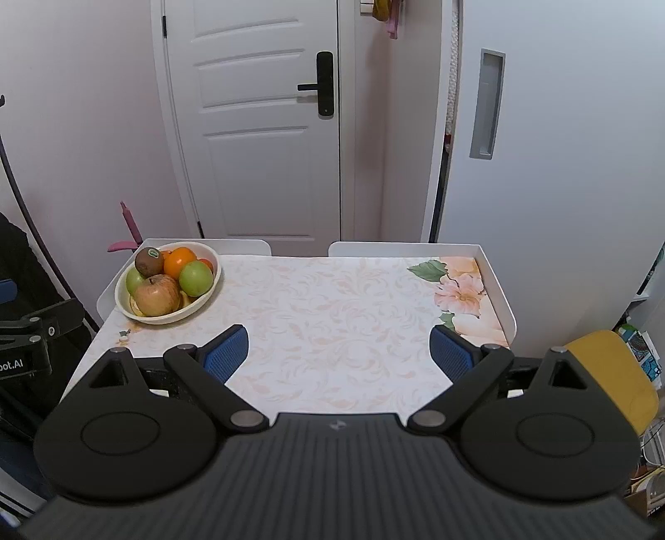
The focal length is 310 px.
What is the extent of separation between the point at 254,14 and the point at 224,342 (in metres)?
1.356

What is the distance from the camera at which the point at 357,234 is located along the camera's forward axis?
1.576 m

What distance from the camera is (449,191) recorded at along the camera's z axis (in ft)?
1.794

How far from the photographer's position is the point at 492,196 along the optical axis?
0.547 meters

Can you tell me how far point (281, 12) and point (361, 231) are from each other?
1.109 meters

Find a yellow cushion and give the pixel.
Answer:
[611,378]

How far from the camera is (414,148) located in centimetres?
66.7

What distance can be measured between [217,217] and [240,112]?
58.0cm

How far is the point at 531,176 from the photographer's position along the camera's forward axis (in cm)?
51.2

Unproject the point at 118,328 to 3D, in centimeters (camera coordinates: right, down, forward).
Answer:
(-35.9, 12.0, 41.0)

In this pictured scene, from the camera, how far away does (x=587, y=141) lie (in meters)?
0.445

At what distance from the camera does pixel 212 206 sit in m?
1.514

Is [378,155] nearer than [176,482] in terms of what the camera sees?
No

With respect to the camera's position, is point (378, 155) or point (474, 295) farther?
point (378, 155)

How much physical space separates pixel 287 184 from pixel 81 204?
0.921 m

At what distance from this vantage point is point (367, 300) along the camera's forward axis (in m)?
0.478

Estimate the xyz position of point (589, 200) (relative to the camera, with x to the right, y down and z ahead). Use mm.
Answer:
(581, -126, 525)

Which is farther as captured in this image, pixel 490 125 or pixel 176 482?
pixel 490 125
